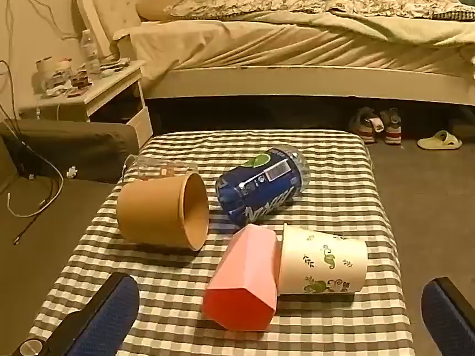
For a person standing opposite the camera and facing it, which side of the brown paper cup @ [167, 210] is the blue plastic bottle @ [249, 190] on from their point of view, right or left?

left

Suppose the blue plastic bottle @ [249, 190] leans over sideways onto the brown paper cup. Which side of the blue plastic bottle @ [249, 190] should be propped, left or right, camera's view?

left

